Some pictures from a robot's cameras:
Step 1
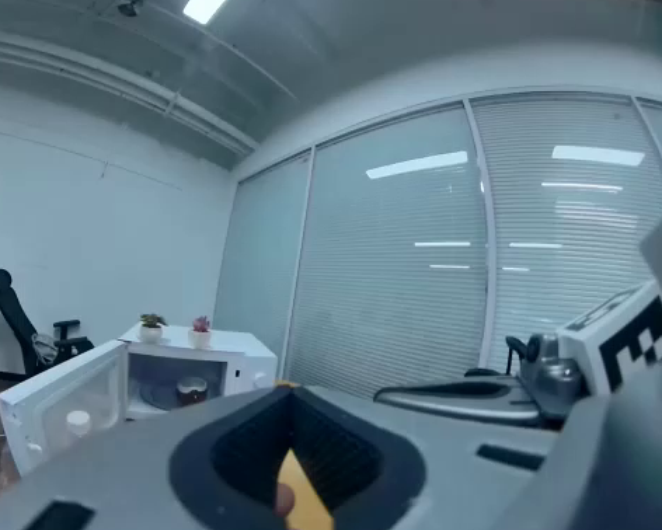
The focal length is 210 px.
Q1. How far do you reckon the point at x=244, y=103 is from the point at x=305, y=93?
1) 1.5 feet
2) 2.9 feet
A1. 2)

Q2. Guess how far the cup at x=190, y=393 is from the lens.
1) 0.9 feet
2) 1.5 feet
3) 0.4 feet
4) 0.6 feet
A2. 2)

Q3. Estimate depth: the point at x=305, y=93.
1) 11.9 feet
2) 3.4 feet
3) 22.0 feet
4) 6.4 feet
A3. 4)

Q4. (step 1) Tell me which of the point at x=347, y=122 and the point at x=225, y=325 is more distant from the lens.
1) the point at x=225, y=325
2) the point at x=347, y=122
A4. 1)

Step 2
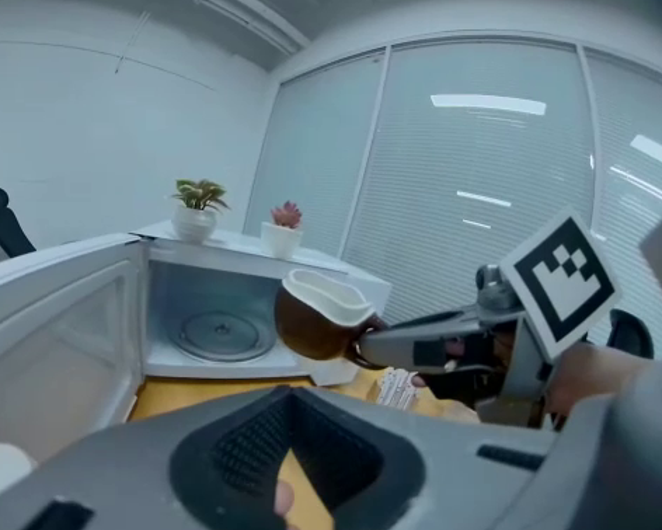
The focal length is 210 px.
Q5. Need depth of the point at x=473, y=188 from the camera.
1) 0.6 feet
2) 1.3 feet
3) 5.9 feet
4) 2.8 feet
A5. 4)

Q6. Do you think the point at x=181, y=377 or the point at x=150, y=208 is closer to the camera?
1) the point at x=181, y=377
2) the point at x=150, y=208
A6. 1)

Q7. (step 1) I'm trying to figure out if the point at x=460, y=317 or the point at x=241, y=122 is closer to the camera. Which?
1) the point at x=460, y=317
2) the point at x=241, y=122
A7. 1)

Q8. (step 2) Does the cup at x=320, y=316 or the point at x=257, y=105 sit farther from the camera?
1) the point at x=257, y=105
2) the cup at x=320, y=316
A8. 1)

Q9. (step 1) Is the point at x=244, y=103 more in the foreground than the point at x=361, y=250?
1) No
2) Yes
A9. 1)

